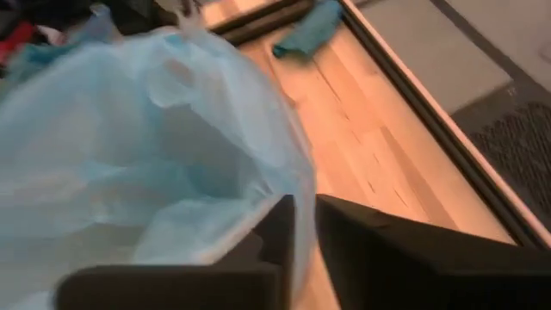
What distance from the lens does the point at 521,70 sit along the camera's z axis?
129.2 centimetres

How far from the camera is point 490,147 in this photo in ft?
1.993

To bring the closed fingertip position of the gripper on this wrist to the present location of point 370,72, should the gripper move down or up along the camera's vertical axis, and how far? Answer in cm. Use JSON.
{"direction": "up", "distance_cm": 17.5}

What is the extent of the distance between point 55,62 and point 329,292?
0.591m

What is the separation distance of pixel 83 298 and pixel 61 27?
8.870 ft

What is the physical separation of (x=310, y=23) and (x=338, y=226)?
56.1 cm

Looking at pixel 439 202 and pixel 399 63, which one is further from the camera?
pixel 399 63

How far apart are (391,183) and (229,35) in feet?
1.496

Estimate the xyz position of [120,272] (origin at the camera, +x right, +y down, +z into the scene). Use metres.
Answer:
(-0.021, 0.016, 0.038)

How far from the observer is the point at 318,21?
55.7cm

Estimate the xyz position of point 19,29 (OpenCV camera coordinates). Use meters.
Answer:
(-1.677, -0.829, 1.807)

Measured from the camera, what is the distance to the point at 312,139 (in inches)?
18.89

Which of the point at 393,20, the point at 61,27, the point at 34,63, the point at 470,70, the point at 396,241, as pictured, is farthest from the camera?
the point at 61,27

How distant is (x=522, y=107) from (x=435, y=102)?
13.59 inches

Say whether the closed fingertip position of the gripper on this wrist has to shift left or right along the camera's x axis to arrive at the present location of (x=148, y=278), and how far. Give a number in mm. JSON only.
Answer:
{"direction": "left", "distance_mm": 28}

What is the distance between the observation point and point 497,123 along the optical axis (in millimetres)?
627

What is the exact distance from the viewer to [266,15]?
2.040 ft

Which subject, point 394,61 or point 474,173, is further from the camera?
point 394,61

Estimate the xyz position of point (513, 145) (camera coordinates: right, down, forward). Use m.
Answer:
(0.516, -0.023, 0.600)

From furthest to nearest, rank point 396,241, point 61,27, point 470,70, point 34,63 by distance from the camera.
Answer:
point 61,27, point 470,70, point 34,63, point 396,241

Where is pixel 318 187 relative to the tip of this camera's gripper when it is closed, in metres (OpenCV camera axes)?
(0.057, 0.030, 0.333)

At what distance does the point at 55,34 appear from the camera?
6.426 ft

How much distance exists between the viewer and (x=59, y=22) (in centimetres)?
201.4

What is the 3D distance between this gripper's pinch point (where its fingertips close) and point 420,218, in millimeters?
352

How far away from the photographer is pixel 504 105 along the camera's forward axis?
2.111ft

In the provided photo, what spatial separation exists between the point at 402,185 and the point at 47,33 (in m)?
2.516
